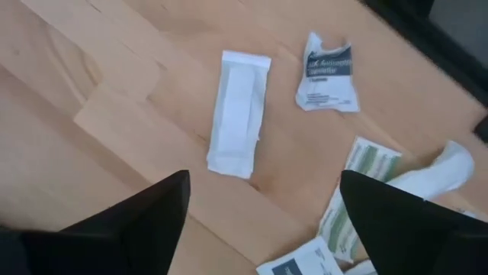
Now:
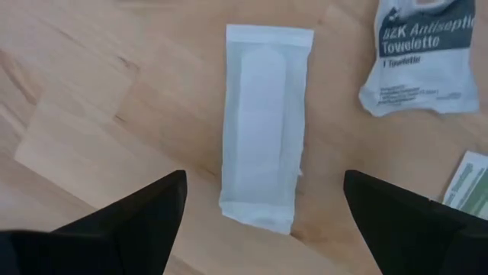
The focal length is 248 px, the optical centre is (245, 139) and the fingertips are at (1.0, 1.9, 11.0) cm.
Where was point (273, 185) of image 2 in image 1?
[241, 146]
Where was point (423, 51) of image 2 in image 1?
[328, 75]
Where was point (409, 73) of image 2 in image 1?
[322, 87]
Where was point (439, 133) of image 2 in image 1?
[342, 124]
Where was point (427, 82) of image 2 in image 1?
[332, 93]
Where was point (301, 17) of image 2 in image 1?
[265, 51]
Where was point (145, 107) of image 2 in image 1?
[167, 93]
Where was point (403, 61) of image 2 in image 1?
[318, 79]
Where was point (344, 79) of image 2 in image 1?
[287, 88]
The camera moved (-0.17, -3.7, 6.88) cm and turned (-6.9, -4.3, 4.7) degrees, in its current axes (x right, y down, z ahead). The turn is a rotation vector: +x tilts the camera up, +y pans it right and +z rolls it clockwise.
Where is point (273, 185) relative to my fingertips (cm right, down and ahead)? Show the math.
In image 1: (241, 146)
Lens distortion: small
Without the rotation = (241, 146) rotated by (6.9, 4.3, -4.7) degrees = (259, 116)
Parallax in y = 116 - 185 = -69 px
Pixels from centre = 116 - 139 = -23 px
Depth = (focal length * move down - pixels from centre * move ahead) / parallax = (248 * (-3.7) - (-23) * 6.88) / (-69) = (-917.6 - (-158.24)) / (-69) = -759.36 / (-69) = 11.0 cm
Right of the camera = (x - centre x) * depth / focal length = (273 - 245) * 11.0 / 248 = 1.2 cm
Down from the camera = (y - centre y) * depth / focal length = (185 - 139) * 11.0 / 248 = 2.0 cm
From the fingertips = (right, down, depth) - fingertips = (1.2, 2.0, 11.0) - (1.0, 1.9, 11.0) = (0.2, 0.1, 0.0) cm
Would the fingertips close on that exact spot? yes
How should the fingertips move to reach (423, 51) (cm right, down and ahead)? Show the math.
In image 1: (328, 75)
Lens distortion: small
Without the rotation = (328, 75) rotated by (6.9, 4.3, -4.7) degrees = (346, 32)
Parallax in x = 346 - 423 = -77 px
Pixels from centre = 346 - 245 = 101 px
Depth = (focal length * move right - pixels from centre * move ahead) / parallax = (248 * (-0.17) - 101 * 6.88) / (-77) = (-42.16 - 694.88) / (-77) = -737.04 / (-77) = 9.6 cm
Right of the camera = (x - centre x) * depth / focal length = (423 - 245) * 9.6 / 248 = 6.9 cm
Down from the camera = (y - centre y) * depth / focal length = (51 - 139) * 9.6 / 248 = -3.4 cm
From the fingertips = (right, down, depth) - fingertips = (6.9, -3.4, 9.6) - (1.0, 1.9, 11.0) = (5.9, -5.3, -1.4) cm
Would the fingertips close on that exact spot? no
